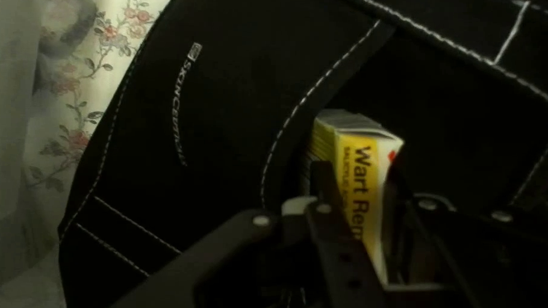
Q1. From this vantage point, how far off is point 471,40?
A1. About 17.2 centimeters.

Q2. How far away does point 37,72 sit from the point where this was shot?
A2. About 36.7 centimeters.

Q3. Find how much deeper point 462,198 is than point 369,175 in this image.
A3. About 4.6 centimeters.

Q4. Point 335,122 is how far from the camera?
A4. About 17.6 centimeters.

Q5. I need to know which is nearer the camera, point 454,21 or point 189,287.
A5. Point 189,287.

